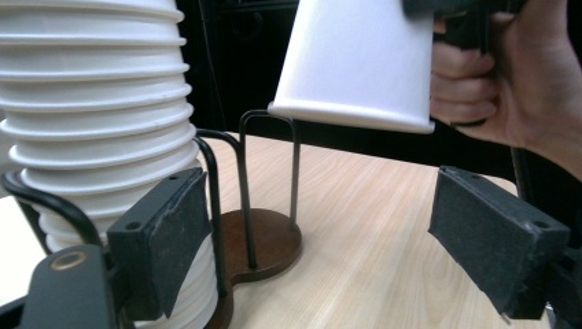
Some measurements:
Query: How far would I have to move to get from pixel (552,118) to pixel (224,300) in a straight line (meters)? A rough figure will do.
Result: 0.26 meters
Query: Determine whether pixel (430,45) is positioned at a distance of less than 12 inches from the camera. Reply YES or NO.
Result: YES
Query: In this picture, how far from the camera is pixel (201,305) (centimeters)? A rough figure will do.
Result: 19 centimeters
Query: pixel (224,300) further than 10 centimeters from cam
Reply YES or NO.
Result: YES
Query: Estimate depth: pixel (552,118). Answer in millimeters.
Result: 201 millimeters
